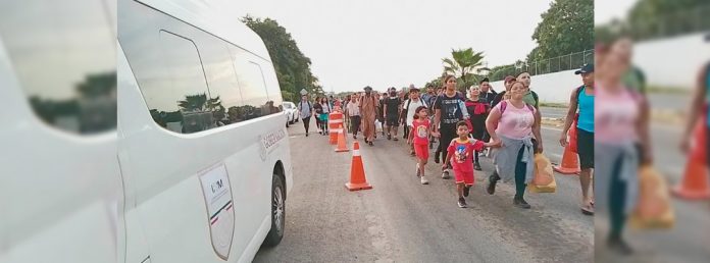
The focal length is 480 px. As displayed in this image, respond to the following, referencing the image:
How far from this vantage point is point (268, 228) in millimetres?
3936

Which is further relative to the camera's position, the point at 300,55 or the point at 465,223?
the point at 300,55

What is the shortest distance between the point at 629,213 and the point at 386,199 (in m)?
5.68

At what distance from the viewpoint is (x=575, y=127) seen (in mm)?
5391

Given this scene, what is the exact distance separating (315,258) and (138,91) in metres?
2.67

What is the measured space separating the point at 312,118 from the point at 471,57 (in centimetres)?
1552

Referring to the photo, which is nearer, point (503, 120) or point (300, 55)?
point (503, 120)

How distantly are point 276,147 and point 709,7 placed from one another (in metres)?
4.33

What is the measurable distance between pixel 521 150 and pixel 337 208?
7.32 ft

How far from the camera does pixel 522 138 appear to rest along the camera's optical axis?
5.25 m

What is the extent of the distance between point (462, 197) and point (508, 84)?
2.22 meters

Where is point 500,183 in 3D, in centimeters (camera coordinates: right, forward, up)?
(206, 687, -75)

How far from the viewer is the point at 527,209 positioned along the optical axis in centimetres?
535

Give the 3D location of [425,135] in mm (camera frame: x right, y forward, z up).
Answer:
(1048, 7148, -53)

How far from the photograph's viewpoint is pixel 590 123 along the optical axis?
4746 millimetres

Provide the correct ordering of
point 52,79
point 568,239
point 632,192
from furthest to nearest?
point 568,239 > point 52,79 > point 632,192

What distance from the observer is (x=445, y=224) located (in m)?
4.90

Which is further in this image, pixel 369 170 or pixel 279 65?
pixel 279 65

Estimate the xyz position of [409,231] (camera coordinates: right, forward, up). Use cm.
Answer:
(53, 470, -98)

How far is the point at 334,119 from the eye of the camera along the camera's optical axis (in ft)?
48.5

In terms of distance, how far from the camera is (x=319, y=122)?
19.5 m

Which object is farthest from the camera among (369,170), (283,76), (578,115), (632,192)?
(283,76)

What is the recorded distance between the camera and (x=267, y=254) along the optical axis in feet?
13.9
